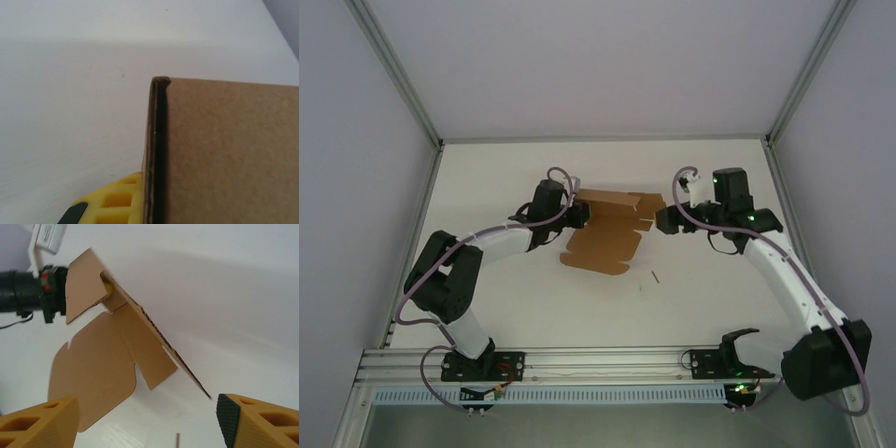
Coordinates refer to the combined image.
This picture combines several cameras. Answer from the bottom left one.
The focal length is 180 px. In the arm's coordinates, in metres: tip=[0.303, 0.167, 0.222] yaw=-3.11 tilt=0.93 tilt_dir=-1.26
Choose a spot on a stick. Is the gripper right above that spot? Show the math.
Stick: pixel (177, 441)
Going straight down, the gripper lands at: (200, 412)
Gap right in the picture: about -0.037 m
Gap up in the picture: about -0.039 m
Picture right, in the arm's axes = (cos(yaw), sin(yaw)) = (cos(-3.11), sin(-3.11)) = (-1.000, -0.032)
Picture up, in the arm's axes = (-sin(yaw), cos(yaw)) = (0.032, -1.000)
Move = gap right * picture right + gap up * picture up = -0.037 * (-1.000, -0.032) + (-0.039) * (0.032, -1.000) = (0.036, 0.040) m
New position = tip + move = (0.303, 0.167) + (0.036, 0.040) = (0.339, 0.207) m
Length of the move = sqrt(0.036^2 + 0.040^2) = 0.054 m
Lined up (within 0.02 m)? 0.054 >= 0.02, so no
